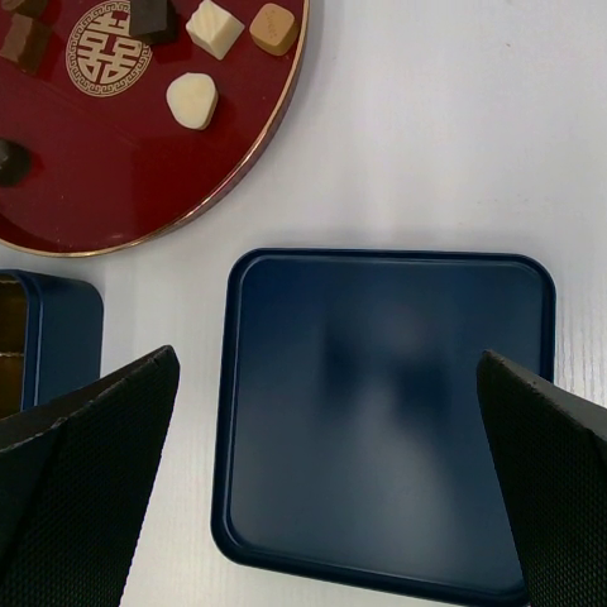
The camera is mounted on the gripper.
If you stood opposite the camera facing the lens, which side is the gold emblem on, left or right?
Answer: Right.
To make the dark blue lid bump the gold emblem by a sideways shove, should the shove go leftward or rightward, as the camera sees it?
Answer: Leftward.
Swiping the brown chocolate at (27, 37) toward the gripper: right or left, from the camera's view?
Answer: Right.
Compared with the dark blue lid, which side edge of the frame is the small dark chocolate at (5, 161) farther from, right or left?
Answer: Right.
